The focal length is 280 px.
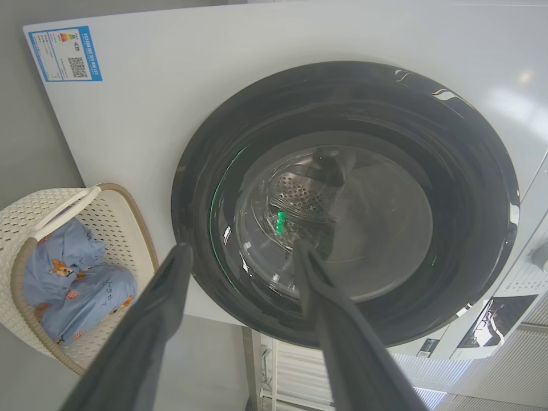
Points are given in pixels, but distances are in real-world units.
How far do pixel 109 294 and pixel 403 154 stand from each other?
1.602 ft

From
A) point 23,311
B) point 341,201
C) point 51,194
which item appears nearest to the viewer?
point 23,311

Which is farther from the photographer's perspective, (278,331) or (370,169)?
(278,331)

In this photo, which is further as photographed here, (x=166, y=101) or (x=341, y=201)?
(x=341, y=201)

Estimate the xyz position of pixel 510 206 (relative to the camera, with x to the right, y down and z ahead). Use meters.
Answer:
(0.265, 0.001, 0.329)

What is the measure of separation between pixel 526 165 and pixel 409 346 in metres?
0.379

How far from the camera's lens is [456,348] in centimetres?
55.8

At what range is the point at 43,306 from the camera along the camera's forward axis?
39.7 cm

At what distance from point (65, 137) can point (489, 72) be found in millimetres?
565

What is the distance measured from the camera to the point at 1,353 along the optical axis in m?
0.359

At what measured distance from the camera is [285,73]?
296 millimetres

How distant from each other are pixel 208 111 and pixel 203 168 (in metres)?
0.075

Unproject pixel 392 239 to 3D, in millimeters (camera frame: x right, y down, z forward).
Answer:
(182, 53, 450)

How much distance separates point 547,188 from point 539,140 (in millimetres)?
66

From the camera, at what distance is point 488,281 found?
391 mm

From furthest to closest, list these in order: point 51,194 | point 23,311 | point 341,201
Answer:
1. point 341,201
2. point 51,194
3. point 23,311

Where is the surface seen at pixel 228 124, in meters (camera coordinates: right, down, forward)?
(-0.055, -0.097, 0.332)

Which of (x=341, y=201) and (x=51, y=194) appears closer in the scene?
(x=51, y=194)

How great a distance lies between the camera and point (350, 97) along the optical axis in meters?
0.302

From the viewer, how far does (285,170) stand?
1.415ft

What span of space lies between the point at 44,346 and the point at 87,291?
0.418ft

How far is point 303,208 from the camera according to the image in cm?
47.5

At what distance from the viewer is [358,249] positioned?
1.588ft
